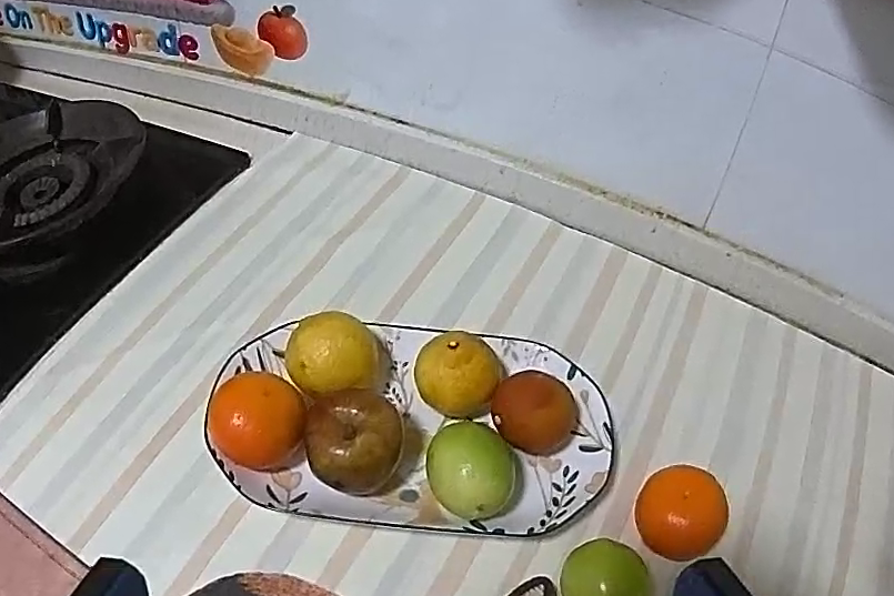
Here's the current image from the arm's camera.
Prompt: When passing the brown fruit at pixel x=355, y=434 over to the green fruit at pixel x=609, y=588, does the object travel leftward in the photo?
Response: no

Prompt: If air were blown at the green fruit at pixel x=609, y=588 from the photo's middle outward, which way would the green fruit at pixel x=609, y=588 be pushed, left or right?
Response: right

